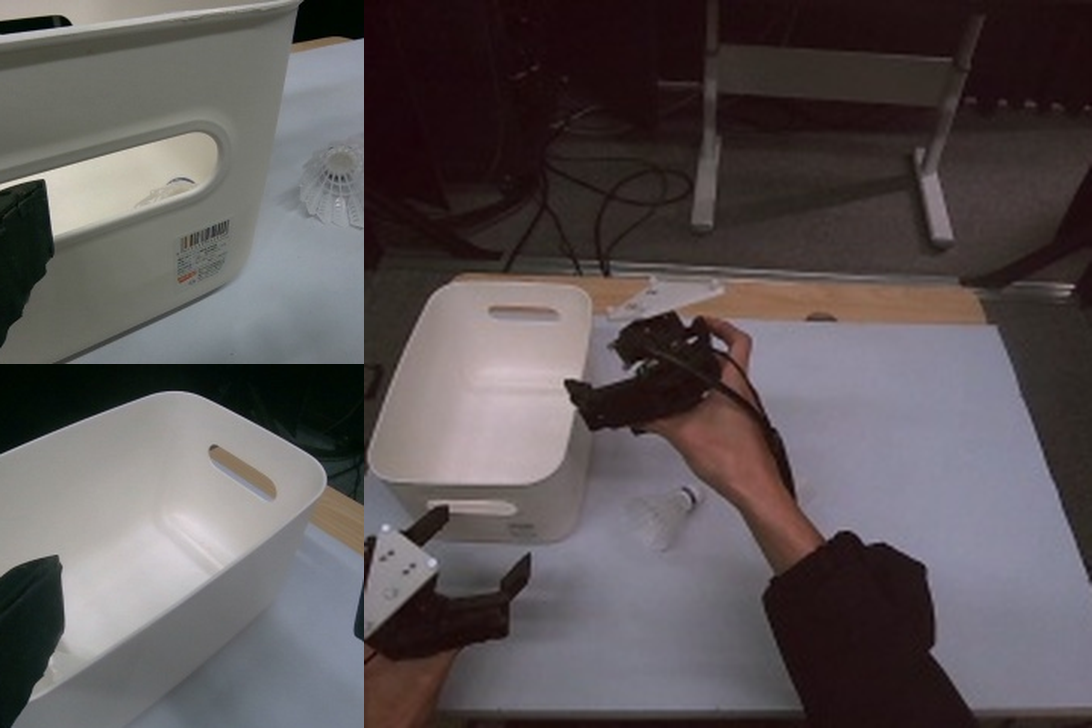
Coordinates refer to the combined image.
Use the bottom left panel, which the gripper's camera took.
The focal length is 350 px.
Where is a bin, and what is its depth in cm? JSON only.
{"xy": [156, 549], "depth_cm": 38.7}
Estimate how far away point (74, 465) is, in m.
0.30
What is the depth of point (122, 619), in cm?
33.3
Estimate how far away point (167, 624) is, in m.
0.18
